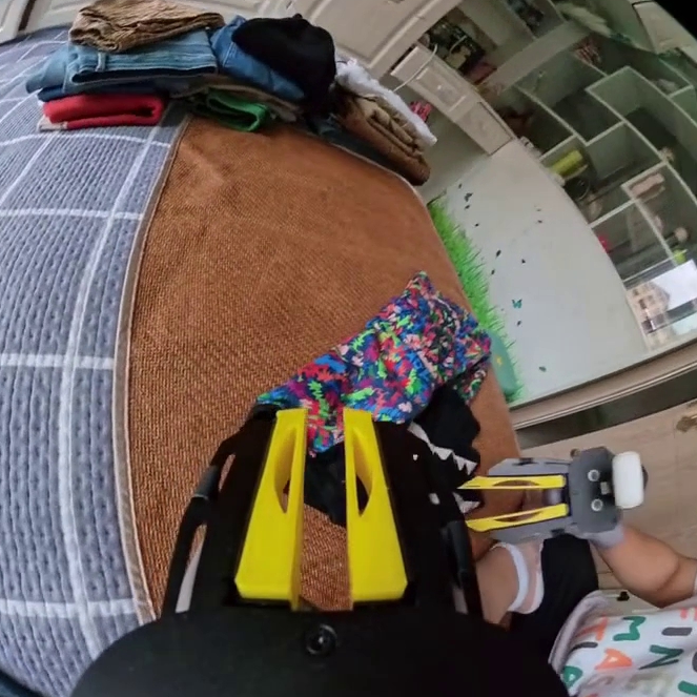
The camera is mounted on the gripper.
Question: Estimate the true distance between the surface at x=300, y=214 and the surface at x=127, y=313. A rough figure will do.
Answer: 0.5 m.

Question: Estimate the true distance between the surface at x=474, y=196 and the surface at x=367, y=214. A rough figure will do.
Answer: 2.3 m.

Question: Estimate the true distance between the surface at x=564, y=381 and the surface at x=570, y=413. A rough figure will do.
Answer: 0.3 m.

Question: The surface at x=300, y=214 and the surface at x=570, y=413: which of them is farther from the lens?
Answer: The surface at x=570, y=413.

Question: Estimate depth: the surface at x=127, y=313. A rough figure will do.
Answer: 0.4 m.

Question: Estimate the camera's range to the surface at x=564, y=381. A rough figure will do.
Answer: 1.9 m.

